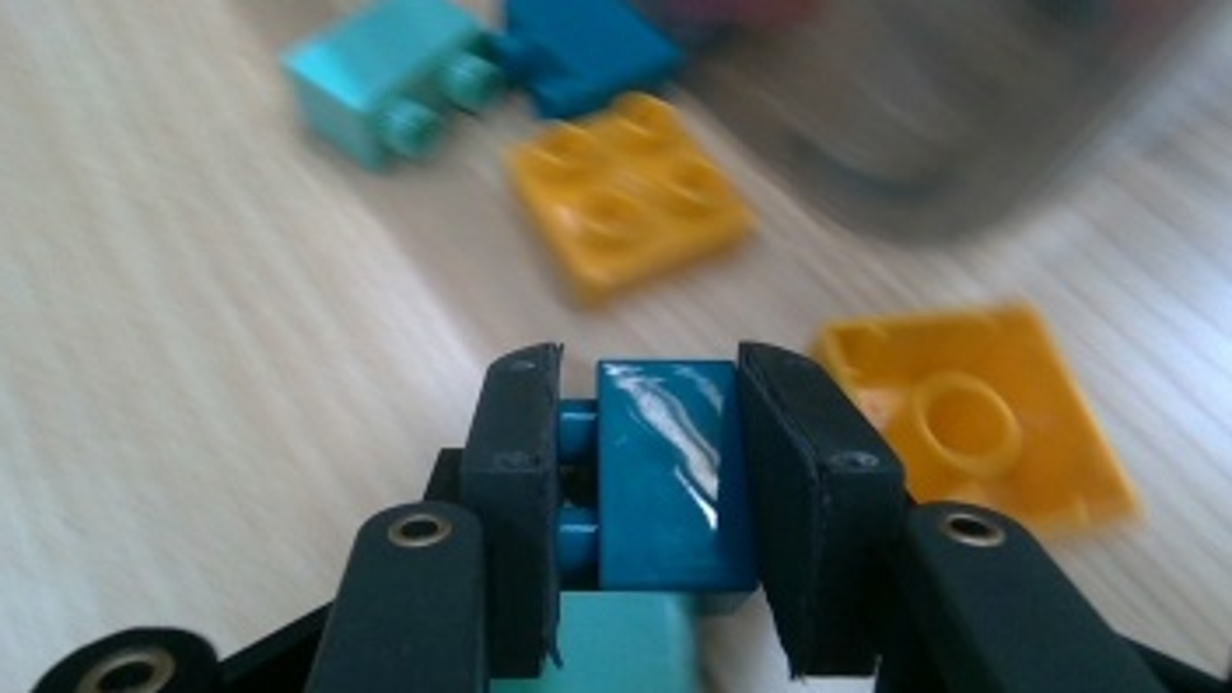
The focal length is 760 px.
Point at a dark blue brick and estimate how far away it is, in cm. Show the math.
Location: (677, 470)
Opposite edges: (601, 479), (745, 476)
Size in the image = √((745 − 601)² + (479 − 476)²) = 144 px
Actual size ≈ 1.5 cm
Depth = focal length × actual size ÷ size in the image = 760 × 1.5 ÷ 144 = 7.9 cm
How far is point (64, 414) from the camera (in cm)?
11.3
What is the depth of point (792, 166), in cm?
14.2
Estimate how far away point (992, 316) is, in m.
0.12
